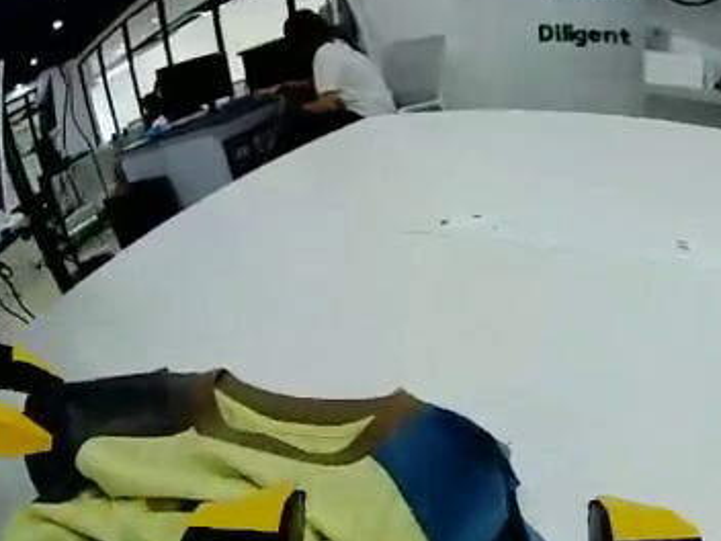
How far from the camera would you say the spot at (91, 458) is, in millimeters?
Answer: 190mm
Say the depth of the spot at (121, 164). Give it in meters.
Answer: 2.492m
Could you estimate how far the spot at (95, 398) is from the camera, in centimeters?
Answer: 22.9cm
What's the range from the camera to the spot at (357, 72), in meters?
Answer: 1.888m
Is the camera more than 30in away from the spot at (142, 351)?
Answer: nope
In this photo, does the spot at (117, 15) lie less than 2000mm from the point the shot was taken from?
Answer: nope
